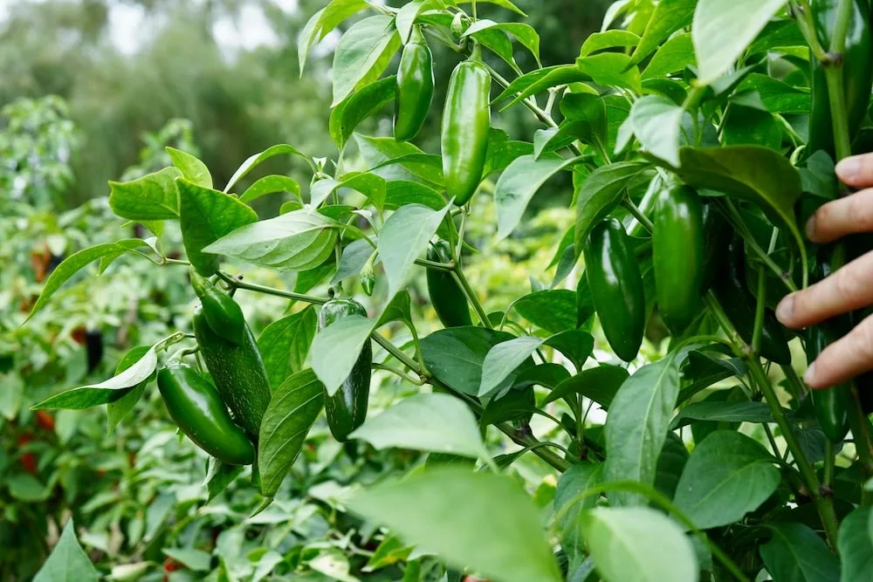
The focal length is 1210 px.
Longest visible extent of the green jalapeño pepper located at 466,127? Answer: 8.6 cm
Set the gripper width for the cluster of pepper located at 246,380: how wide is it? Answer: 11.6 cm
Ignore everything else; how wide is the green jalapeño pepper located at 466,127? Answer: 2.4 cm
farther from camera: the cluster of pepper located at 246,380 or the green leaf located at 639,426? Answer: the cluster of pepper
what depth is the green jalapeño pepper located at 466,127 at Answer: 64.6 cm
